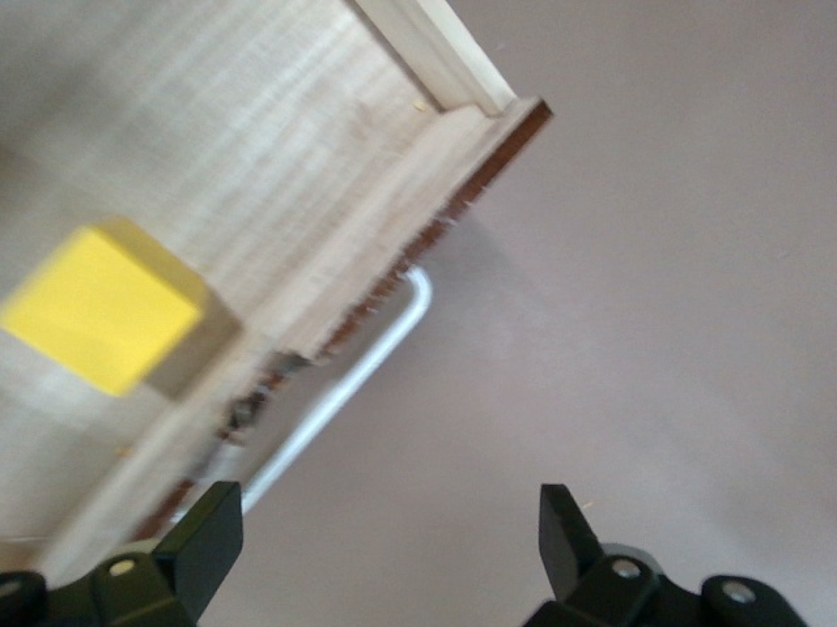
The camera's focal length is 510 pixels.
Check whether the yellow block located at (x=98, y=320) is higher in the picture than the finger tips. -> yes
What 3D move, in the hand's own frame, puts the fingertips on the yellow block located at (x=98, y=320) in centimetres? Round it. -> left by 11, up by 6 and forward by 3
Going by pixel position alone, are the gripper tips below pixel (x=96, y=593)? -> no
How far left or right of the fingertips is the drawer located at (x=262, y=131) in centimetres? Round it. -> left by 6
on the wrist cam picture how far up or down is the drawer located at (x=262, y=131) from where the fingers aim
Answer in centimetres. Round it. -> up by 14
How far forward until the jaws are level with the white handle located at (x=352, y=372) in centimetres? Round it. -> 9
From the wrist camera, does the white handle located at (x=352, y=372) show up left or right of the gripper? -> left
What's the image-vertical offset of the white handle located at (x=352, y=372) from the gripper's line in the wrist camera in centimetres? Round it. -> up by 3
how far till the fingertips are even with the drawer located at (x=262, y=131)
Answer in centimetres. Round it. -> 8
